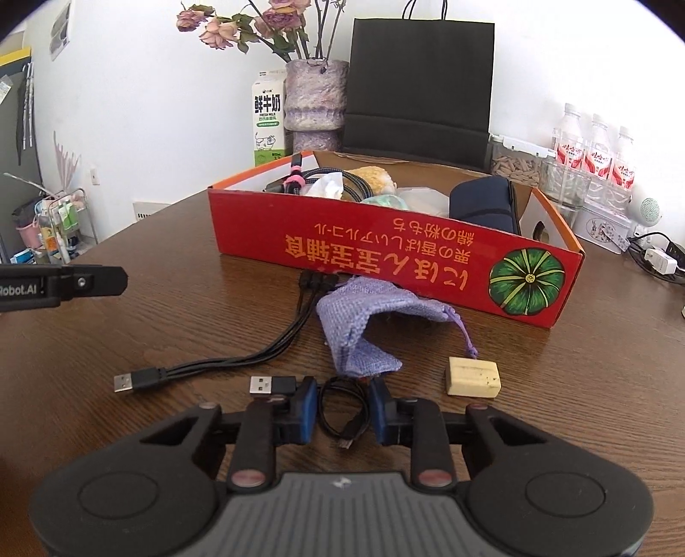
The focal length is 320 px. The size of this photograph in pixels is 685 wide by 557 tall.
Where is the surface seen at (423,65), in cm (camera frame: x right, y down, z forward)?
(13.0, -39.8, 39.5)

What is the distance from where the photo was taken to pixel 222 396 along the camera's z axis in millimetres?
169

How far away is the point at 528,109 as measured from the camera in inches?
17.25

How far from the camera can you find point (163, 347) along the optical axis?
19.8 cm

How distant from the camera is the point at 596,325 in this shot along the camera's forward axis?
22.8 cm

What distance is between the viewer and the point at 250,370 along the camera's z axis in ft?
0.612

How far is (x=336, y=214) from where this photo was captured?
234 millimetres

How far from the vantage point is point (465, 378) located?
168mm

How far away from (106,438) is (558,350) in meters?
0.311

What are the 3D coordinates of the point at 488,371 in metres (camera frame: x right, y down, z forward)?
(0.085, 0.037, 0.171)

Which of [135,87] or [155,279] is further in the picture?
[135,87]

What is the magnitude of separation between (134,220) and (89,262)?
3.379ft

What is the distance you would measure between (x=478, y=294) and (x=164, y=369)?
0.743ft

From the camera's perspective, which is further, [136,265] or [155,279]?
[136,265]

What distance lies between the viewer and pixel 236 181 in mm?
298

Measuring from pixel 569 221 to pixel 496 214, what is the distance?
26.1 centimetres

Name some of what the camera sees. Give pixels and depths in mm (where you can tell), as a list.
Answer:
- black multi-head cable (206, 366)
- cream block (473, 377): 168 mm

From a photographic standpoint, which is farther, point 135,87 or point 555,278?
point 135,87
